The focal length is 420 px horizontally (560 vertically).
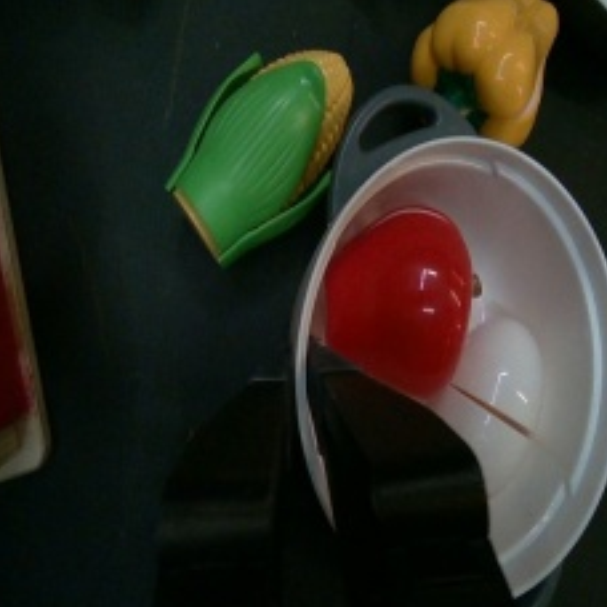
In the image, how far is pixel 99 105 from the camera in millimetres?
153

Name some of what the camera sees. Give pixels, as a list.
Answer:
- pot [523, 232]
- corn [264, 145]

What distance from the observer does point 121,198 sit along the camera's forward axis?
0.155 meters

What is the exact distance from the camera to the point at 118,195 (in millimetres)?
155

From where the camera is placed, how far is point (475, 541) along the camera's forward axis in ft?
0.235

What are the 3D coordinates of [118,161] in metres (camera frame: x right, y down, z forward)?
(-0.070, -0.040, 0.154)

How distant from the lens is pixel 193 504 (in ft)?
0.231

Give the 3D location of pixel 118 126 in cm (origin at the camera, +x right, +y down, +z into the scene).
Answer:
(-7.0, -5.0, 15.4)

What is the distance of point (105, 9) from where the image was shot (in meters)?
0.153

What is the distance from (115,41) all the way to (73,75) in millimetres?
19

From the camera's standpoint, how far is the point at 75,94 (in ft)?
0.498

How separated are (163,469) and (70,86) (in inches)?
4.50

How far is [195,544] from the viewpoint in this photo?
6.9cm
